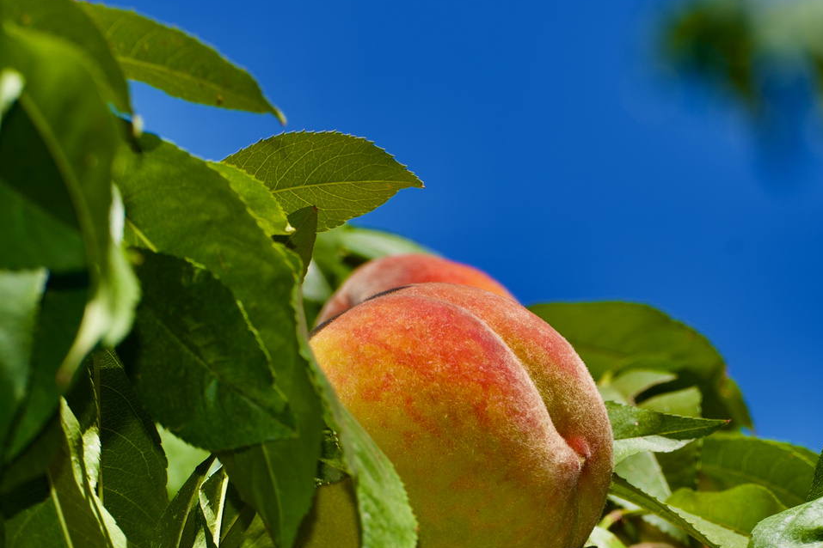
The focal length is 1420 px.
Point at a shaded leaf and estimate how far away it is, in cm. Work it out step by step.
Pixel: (201, 360)
Opposite edges: (142, 251), (250, 443)
Apparent size = sqrt((250 - 142)**2 + (443 - 251)**2) = 220 px
Physical size ~ 4.1 cm
Distance = focal length * physical size / apparent size = 1420 * 4.1 / 220 = 26.5 cm
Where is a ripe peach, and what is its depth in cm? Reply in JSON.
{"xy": [463, 447], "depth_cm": 30.2}
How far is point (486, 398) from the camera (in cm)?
30.7
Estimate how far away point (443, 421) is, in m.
0.302
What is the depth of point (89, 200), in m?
0.212
